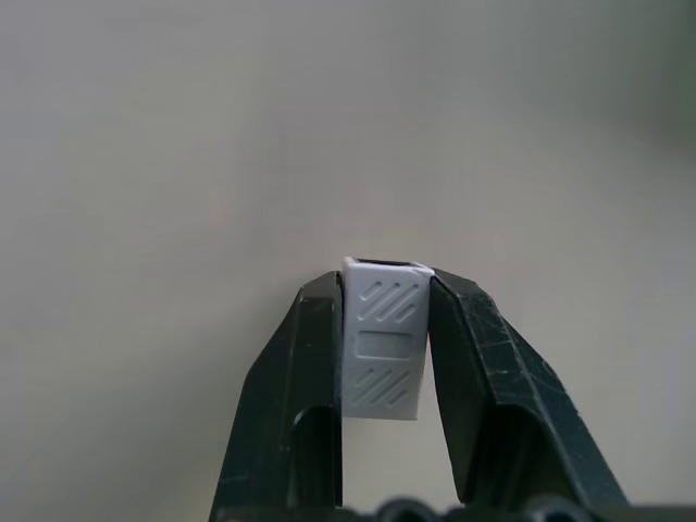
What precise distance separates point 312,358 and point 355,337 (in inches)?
1.16

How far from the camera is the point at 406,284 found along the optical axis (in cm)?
9.3

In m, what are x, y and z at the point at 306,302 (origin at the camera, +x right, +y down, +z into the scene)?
(-0.008, 0.008, 0.082)

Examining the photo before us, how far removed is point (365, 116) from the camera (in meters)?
0.105

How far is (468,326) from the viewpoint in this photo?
0.233 ft

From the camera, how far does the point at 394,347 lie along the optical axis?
0.316 feet

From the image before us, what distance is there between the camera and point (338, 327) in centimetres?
7.5

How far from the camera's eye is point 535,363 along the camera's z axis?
65mm

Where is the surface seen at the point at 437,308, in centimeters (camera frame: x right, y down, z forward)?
(1.8, 0.9, 8.8)

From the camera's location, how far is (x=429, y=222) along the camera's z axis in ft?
0.375

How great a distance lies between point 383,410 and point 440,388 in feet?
0.069

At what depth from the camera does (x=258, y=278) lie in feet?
0.339

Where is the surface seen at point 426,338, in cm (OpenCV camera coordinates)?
(1.8, 1.7, 9.6)

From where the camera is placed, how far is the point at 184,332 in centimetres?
10.0

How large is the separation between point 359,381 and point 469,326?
0.036 metres

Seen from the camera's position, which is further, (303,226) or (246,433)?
(303,226)

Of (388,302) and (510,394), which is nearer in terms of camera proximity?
(510,394)

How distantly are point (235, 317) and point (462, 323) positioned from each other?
56 millimetres

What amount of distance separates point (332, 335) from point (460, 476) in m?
0.031

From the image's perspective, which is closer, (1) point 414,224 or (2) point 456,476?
(2) point 456,476
